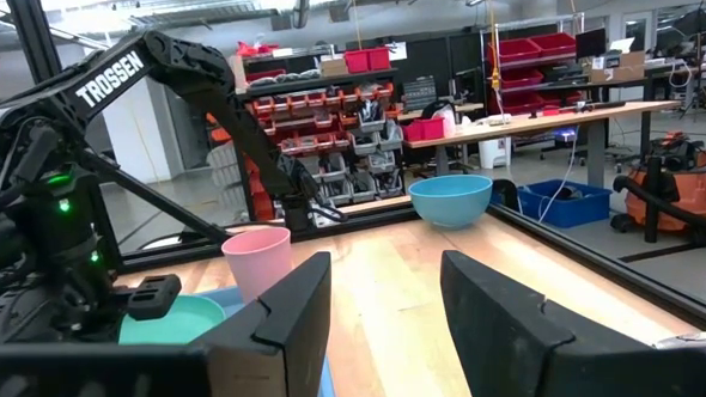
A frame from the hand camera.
Between the pink cup at (259,256) and the point at (657,217), the one that lies farther from the camera is the point at (657,217).
The estimated depth of the point at (551,145) from the camera is four hundred seventy centimetres.
The picture puts the blue bowl at (450,200) at a depth of sixty-six centimetres.
Straight-line distance, the pink cup at (259,256) to the blue bowl at (450,200): thirty-five centimetres.
The camera sees the point at (436,148) at a depth of two hundred seventy centimetres.
Taking depth into account, the point at (309,274) and the point at (370,68) are two hundred thirty-seven centimetres apart.
The point at (137,156) lies at a distance from the point at (551,145) of about five hundred thirteen centimetres.
The distance between the lens and the point at (458,322) is nine centimetres.
